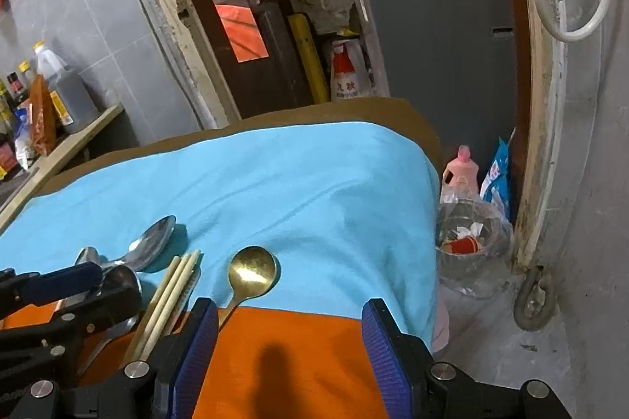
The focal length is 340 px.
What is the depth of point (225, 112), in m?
0.72
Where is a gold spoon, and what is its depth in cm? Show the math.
Location: (253, 271)
Edges: (227, 266), (253, 299)
Size in the image = √((253 - 227)² + (299 - 266)²) = 42 px
True size ≈ 2.3 cm
Depth = focal length · true size / size in the image = 340 · 2.3 / 42 = 18.6 cm
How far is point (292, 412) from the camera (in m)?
0.12
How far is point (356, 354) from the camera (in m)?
0.14
